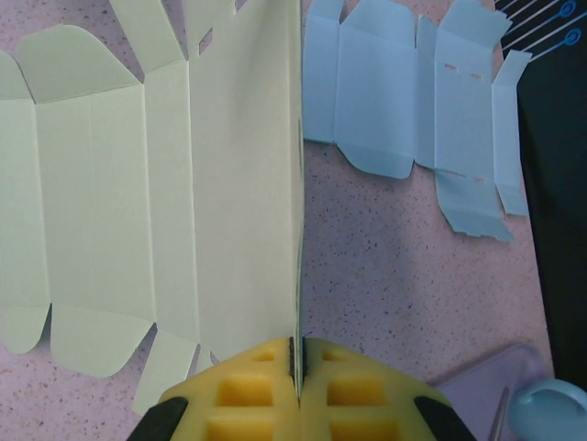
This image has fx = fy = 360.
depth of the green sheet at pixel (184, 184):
18.2 centimeters
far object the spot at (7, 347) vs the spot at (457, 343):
The spot at (457, 343)
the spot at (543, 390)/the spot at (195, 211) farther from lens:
The spot at (543, 390)
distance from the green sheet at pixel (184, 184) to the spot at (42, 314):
16.0 centimeters
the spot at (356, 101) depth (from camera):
39.3 centimeters
